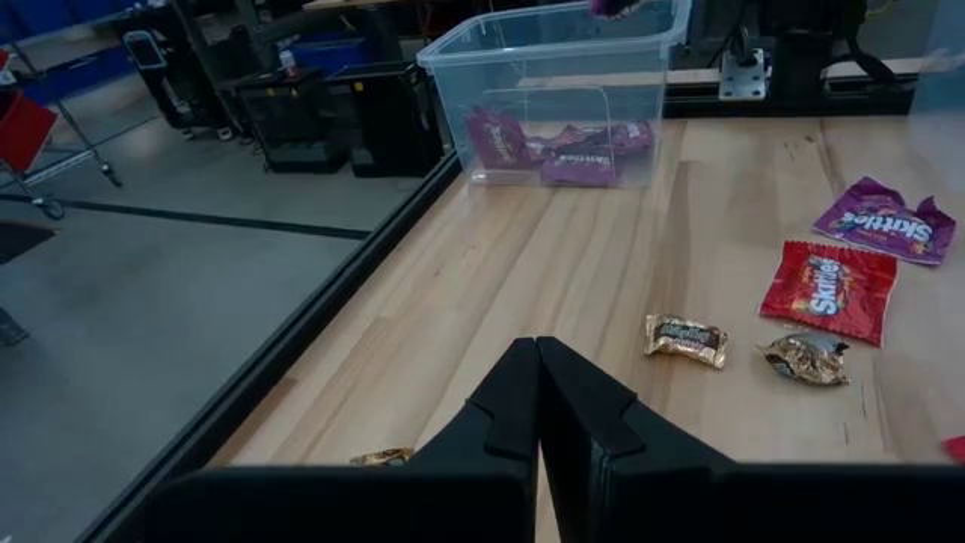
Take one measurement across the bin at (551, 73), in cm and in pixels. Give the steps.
Physical size ≈ 21.7 cm
Opposite edges: (441, 93), (662, 93)
Size in the image = 662 - 441 = 221 px
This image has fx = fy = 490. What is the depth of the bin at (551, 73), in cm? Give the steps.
Depth = focal length * physical size / size in the image = 490 * 21.7 / 221 = 48.1 cm
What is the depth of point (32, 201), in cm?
307.8
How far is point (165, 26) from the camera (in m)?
3.309
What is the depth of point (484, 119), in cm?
51.3
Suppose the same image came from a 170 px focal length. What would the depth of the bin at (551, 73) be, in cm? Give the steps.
Depth = focal length * physical size / size in the image = 170 * 21.7 / 221 = 16.7 cm
